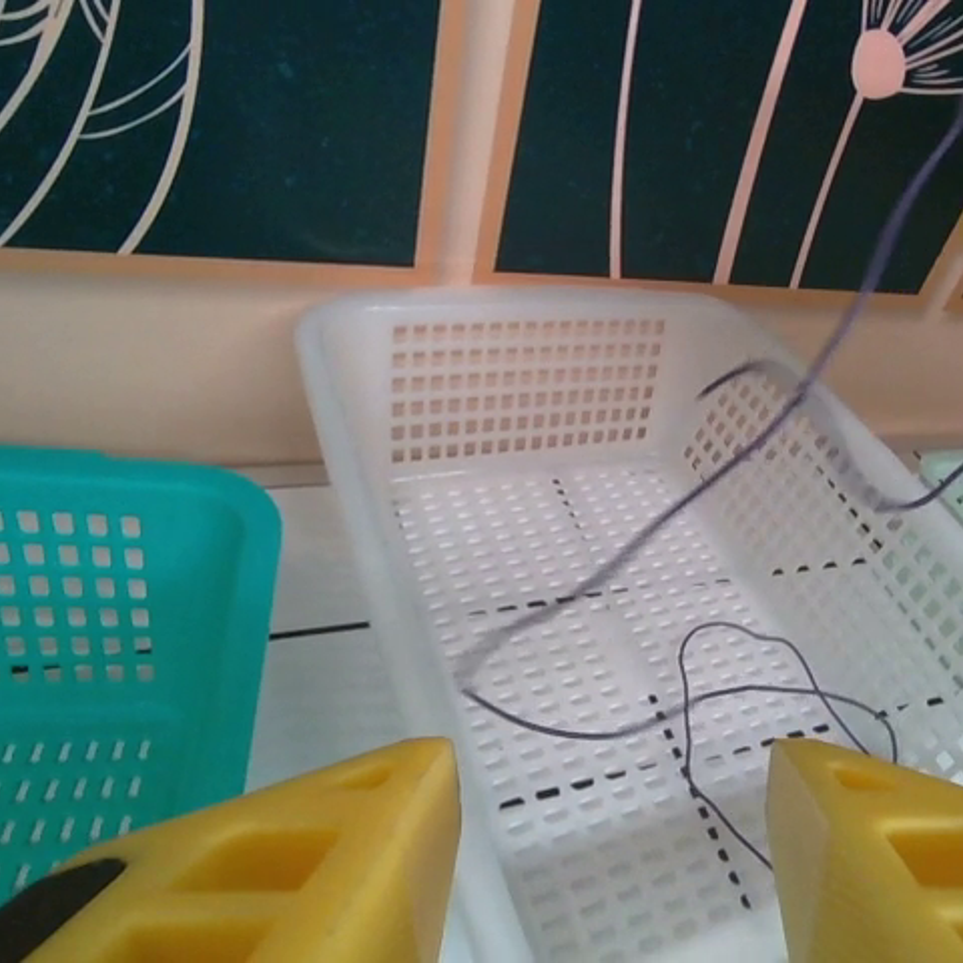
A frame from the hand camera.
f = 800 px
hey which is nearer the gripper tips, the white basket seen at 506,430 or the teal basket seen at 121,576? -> teal basket
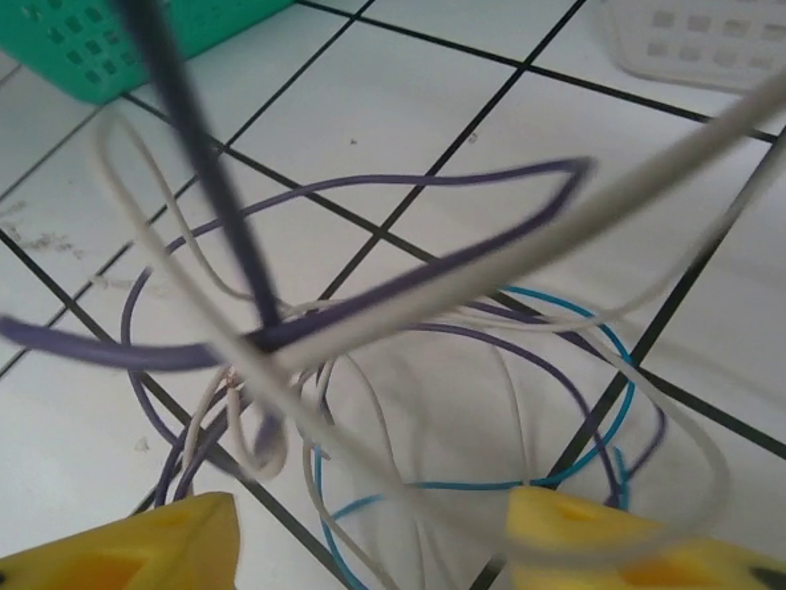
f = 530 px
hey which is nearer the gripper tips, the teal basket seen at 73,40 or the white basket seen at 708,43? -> white basket
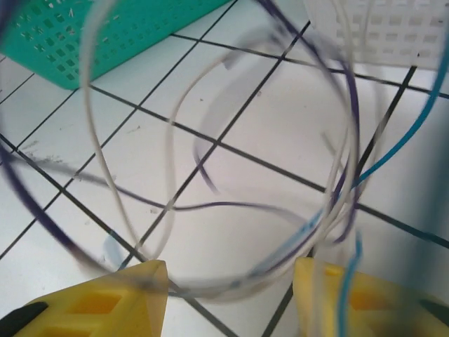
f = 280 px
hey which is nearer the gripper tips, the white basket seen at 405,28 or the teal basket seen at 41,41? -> white basket
